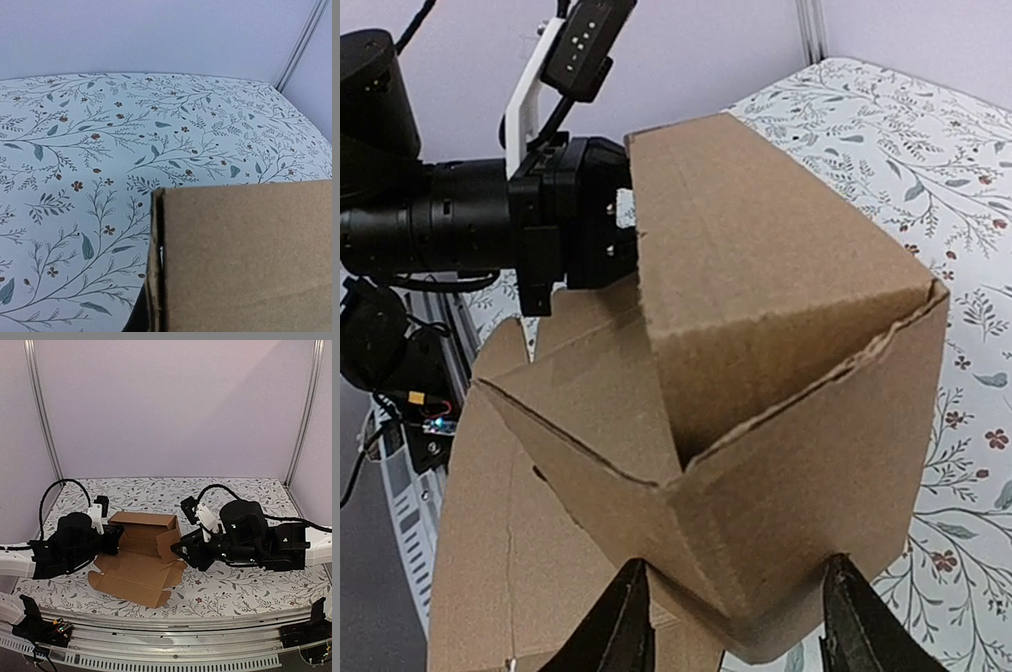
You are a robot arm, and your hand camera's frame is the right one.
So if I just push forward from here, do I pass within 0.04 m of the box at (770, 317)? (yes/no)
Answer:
no
